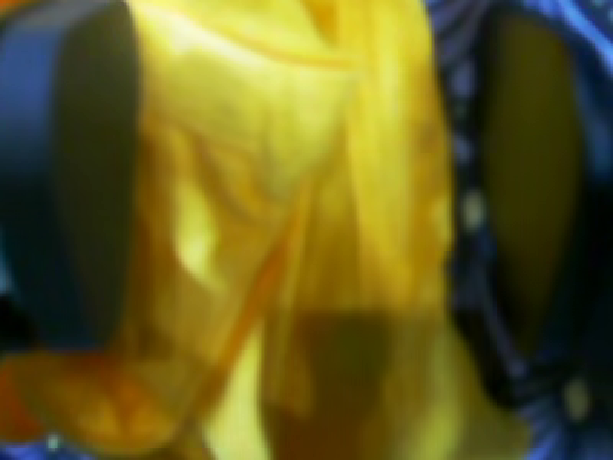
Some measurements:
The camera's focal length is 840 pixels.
Could you estimate how far the point at (54, 264) is from the camera in m? A rough figure will do. Format: JSON Answer: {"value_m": 0.09}
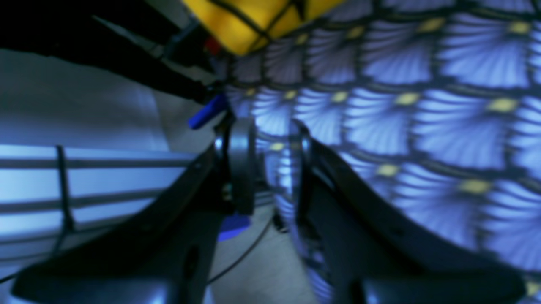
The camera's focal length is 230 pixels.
Could you estimate how far the point at (183, 185) is from the camera in m? A rough figure will do. Format: JSON Answer: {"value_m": 0.08}
